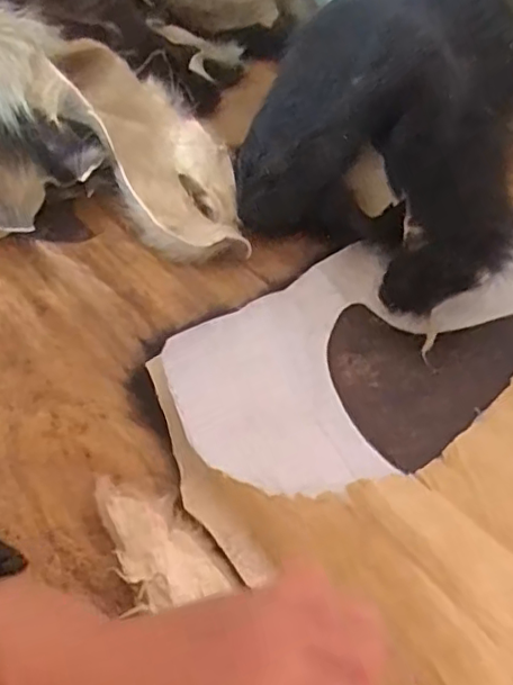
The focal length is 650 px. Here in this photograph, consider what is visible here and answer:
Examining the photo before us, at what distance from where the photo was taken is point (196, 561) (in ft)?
1.048

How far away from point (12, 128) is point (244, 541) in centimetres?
32.0

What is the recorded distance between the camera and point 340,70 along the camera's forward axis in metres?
0.415

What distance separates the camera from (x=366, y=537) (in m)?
0.307

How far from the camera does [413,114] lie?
38.5 cm

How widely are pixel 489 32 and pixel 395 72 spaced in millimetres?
121

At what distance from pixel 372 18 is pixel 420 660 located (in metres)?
0.371

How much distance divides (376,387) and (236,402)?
0.274 ft

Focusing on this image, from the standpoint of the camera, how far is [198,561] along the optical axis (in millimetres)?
319

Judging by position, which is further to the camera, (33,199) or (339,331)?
(33,199)

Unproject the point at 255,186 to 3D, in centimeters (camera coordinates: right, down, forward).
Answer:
(0.0, -10.8, 44.6)

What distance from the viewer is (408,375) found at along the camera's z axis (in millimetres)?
385

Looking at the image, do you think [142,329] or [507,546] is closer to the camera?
[507,546]

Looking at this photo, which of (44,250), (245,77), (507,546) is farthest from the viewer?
(245,77)

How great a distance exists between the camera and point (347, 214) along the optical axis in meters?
0.436

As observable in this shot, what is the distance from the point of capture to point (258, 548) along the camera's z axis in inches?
12.70

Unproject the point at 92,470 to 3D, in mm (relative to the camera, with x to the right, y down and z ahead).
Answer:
(-87, 68, 355)

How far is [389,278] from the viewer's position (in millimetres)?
412

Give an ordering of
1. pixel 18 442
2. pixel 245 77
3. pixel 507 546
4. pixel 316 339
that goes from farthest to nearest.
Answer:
pixel 245 77, pixel 316 339, pixel 18 442, pixel 507 546

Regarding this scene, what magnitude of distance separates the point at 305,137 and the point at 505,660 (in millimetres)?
310

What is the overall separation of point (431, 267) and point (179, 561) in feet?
0.720

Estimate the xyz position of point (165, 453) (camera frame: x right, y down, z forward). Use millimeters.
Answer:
(-49, 60, 359)

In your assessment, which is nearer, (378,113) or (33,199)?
(378,113)
